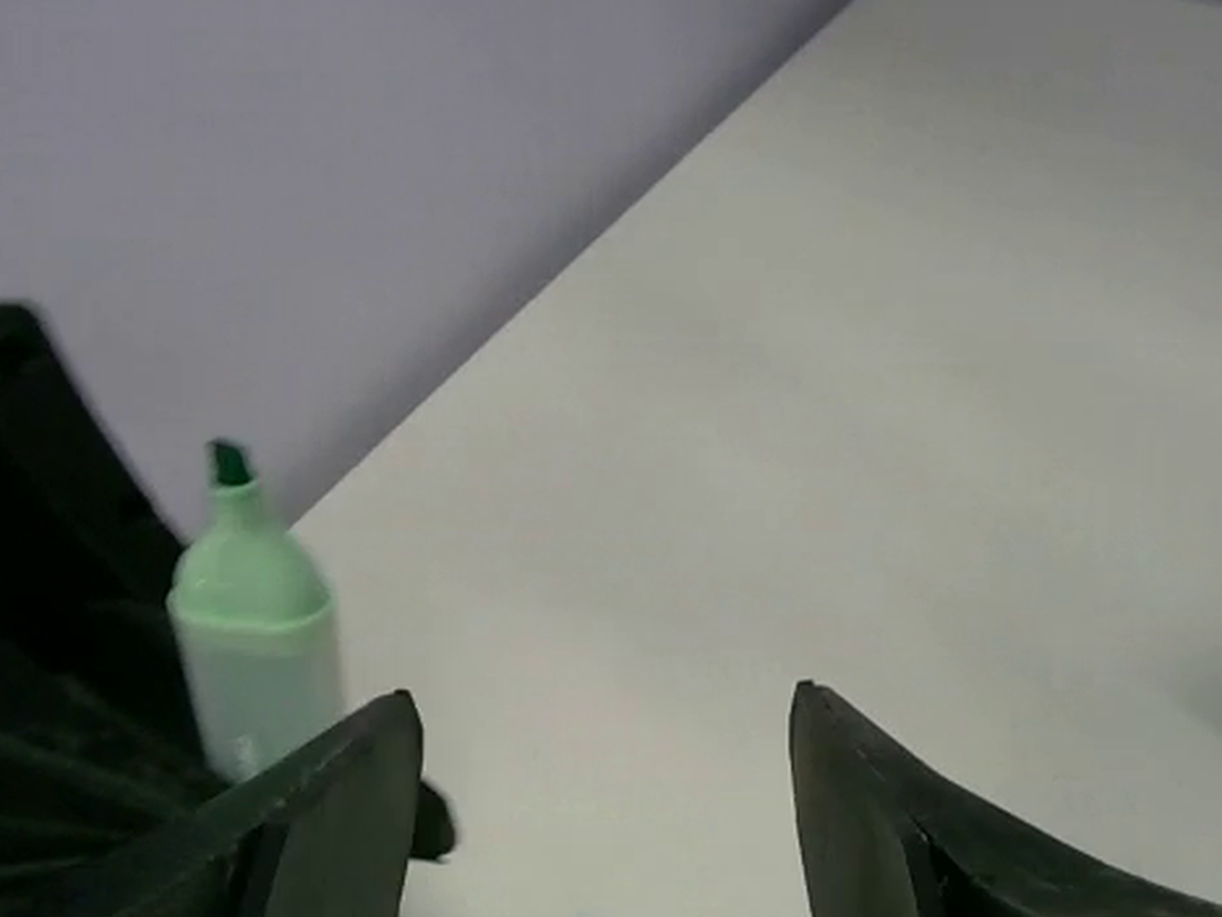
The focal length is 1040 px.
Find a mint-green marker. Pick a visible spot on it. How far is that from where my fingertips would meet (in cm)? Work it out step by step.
Where the fingertips would meet: pixel (603, 713), depth ≈ 14.9 cm
Mint-green marker: pixel (249, 604), depth ≈ 14.5 cm
Ahead = object depth − fingertip depth = 14.5 − 14.9 = -0.4 cm
Right of the fingertips ≈ -5.0 cm
Down from the fingertips ≈ -1.6 cm
Total distance = √(ahead² + right² + down²) = √((-0.4)² + (-5.0)² + (-1.6)²) = 5.3 cm
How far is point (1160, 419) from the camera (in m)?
0.44
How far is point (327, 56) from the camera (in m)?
0.54
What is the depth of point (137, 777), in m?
0.16
